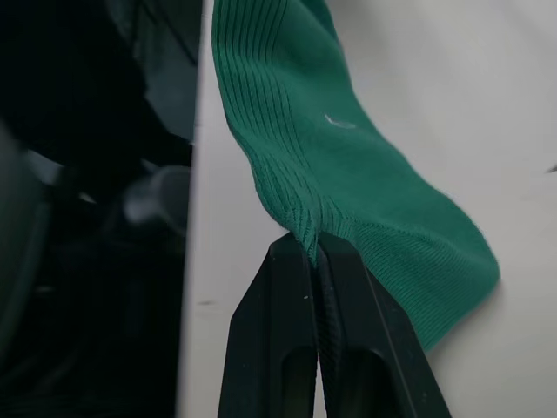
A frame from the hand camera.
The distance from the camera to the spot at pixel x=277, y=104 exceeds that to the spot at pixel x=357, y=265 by 59 mm.
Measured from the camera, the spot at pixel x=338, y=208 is 119 mm away.
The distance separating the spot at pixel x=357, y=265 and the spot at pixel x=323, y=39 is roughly 124 mm.
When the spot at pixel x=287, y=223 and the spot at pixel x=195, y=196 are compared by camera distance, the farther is the spot at pixel x=195, y=196.
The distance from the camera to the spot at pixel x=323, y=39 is 158 mm.
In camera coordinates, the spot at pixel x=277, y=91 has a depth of 133 mm.
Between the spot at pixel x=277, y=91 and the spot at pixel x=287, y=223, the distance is 61 mm.
